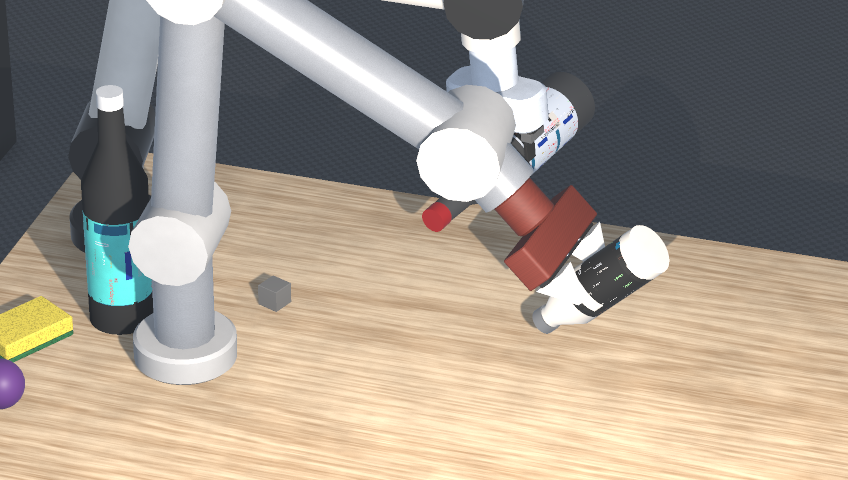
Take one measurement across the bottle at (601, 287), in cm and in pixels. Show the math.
Real size ≈ 5.7 cm
Opposite edges: (584, 261), (613, 305)
Size in pixels = √((613 - 584)² + (305 - 261)²) = 53 px
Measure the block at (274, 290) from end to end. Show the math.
Real size ≈ 4.1 cm
Opposite edges: (274, 276), (274, 310)
Size in pixels = 310 - 276 = 34 px
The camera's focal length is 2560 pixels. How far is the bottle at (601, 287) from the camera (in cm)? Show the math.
Depth = focal length · real size / size in pixels = 2560 · 5.7 / 53 = 275.3 cm
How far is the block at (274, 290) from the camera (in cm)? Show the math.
Depth = focal length · real size / size in pixels = 2560 · 4.1 / 34 = 308.7 cm
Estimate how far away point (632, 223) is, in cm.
501.0
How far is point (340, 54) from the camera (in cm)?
267.6
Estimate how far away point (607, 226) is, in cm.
319.5
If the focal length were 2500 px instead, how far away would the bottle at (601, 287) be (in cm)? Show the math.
Depth = focal length · real size / size in pixels = 2500 · 5.7 / 53 = 268.9 cm
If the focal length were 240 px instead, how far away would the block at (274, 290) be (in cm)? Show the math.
Depth = focal length · real size / size in pixels = 240 · 4.1 / 34 = 28.9 cm
